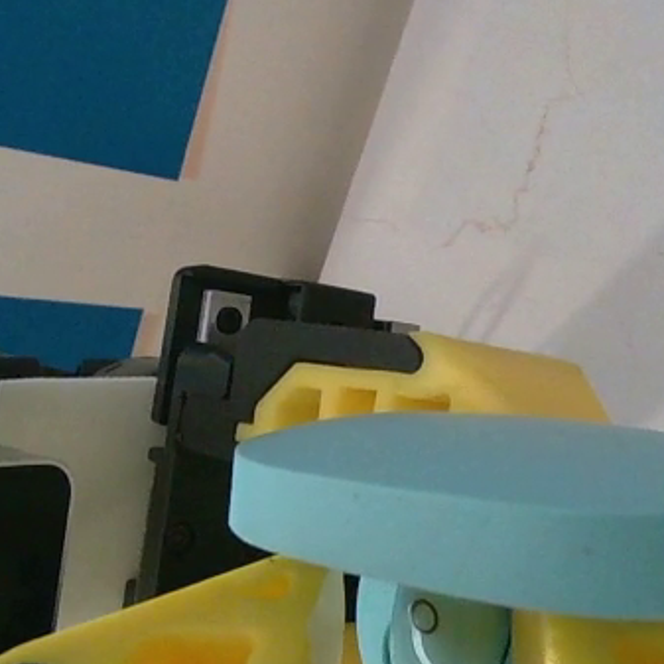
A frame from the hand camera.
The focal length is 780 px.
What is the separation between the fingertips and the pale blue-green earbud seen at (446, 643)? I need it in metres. 0.008 metres
